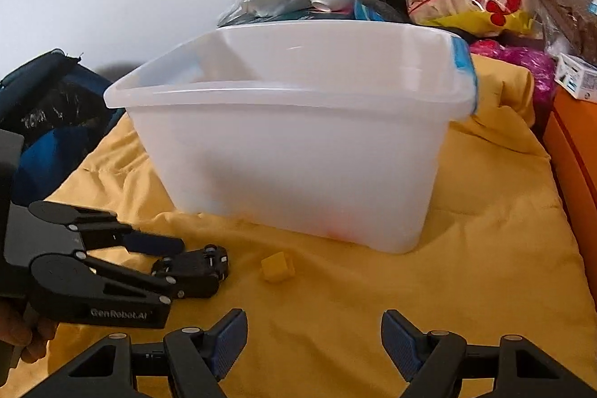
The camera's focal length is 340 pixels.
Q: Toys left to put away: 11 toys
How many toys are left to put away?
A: There are 11 toys left to put away.
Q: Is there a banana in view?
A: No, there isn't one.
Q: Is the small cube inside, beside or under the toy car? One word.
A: Beside
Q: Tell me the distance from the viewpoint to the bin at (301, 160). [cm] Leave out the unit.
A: 21.8
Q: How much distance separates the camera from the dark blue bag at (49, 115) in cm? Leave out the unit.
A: 77.7
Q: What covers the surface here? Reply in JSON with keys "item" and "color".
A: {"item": "cloth", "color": "yellow"}
